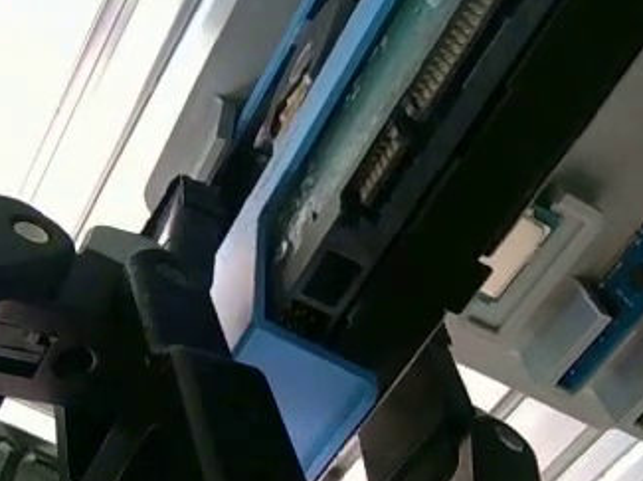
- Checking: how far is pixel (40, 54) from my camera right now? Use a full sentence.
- The range from the camera to pixel (40, 54) is 248 millimetres.
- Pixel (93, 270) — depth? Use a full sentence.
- Looking through the camera, pixel (93, 270) is about 107 millimetres away.
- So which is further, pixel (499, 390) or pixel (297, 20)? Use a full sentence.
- Of pixel (499, 390) and pixel (297, 20), the more remote from the camera is pixel (499, 390).
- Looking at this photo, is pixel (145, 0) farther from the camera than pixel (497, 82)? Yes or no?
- Yes
